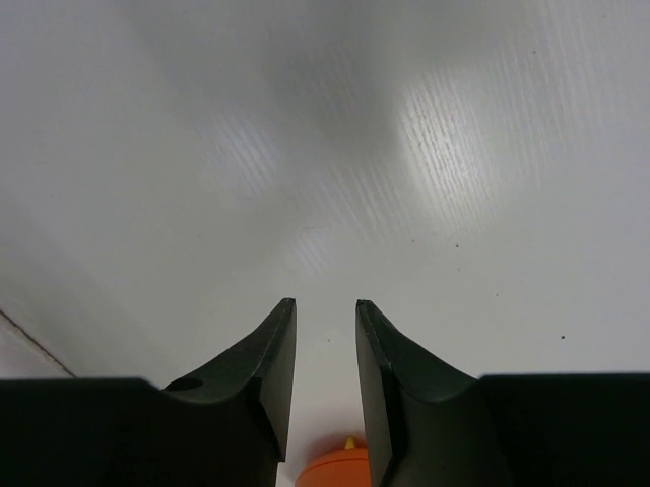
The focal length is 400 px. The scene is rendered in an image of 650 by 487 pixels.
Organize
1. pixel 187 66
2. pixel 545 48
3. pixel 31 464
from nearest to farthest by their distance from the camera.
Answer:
pixel 31 464
pixel 545 48
pixel 187 66

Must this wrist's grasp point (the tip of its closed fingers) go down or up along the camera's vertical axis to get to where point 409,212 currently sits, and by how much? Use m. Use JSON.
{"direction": "up", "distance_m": 0.043}

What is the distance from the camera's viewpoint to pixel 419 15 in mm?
181

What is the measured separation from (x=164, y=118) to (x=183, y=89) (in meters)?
0.021

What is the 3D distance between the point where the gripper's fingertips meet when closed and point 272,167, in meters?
0.109

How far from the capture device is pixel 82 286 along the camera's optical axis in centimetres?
29.3

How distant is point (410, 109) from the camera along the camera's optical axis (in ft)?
0.667

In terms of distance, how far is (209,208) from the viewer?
9.70 inches

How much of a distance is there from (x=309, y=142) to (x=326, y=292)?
0.103 meters

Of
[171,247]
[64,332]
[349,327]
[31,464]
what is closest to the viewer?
[31,464]

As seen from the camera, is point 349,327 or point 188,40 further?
point 349,327

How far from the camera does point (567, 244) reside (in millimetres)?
234

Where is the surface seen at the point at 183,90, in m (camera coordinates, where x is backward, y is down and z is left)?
(-0.210, -0.084, 0.079)

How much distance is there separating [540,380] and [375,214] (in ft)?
0.673

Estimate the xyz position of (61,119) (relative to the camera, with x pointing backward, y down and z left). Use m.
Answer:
(-0.225, -0.074, 0.155)

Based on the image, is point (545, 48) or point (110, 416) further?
point (545, 48)

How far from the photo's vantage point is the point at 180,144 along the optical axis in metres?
0.226

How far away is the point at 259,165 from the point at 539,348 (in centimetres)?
22.7

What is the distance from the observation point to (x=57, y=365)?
344 mm

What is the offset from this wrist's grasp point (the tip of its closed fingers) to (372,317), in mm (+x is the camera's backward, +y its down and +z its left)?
(30, -1, -15)

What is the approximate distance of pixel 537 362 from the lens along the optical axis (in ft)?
0.938

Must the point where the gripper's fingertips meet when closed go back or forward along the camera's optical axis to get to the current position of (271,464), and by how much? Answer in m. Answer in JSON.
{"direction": "back", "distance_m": 0.069}

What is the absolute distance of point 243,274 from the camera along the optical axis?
27.1 cm

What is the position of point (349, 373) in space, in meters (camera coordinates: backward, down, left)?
(-0.312, 0.098, -0.014)

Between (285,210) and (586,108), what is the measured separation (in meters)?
0.167

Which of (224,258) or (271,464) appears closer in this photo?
(271,464)

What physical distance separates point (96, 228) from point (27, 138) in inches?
2.54
